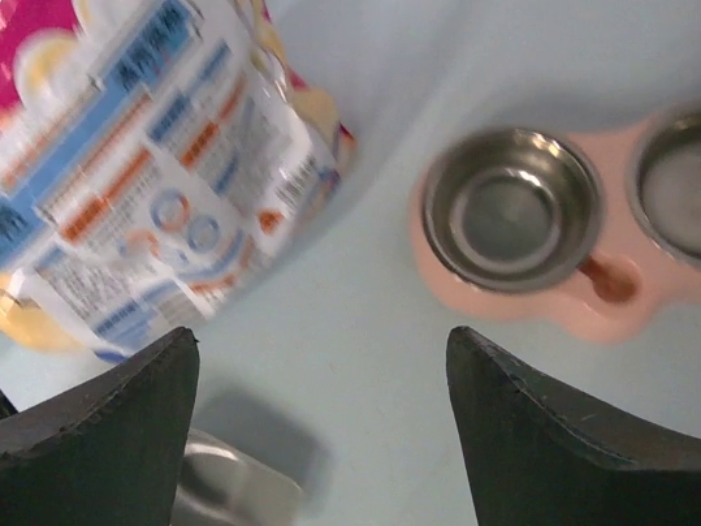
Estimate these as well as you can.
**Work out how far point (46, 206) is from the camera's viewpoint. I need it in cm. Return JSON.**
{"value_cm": 29.2}

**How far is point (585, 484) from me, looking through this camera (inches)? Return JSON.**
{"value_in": 2.8}

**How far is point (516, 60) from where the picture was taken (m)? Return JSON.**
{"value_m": 0.515}

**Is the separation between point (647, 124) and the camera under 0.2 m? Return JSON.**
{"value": false}

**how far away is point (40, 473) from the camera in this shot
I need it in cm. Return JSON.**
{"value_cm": 6.6}

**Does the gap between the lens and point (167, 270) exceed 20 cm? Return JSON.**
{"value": true}

